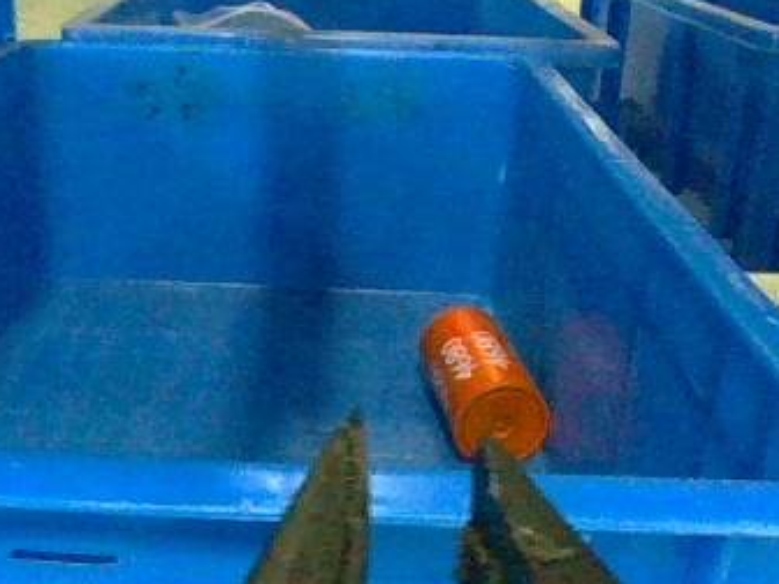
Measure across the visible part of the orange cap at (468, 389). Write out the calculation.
True size ≈ 4.6 cm
Edge pixels: (436, 403), (524, 367)
Size in the image = √((524 − 436)² + (403 − 367)²) = 95 px
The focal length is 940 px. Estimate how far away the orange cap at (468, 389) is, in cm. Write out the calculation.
Distance from the camera = focal length × true size ÷ size in the image = 940 × 4.6 ÷ 95 = 45.5 cm
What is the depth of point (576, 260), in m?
0.40
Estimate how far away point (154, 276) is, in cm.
60.8
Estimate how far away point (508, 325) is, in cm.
53.7
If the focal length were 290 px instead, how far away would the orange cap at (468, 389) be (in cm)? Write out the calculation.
Distance from the camera = focal length × true size ÷ size in the image = 290 × 4.6 ÷ 95 = 14.0 cm
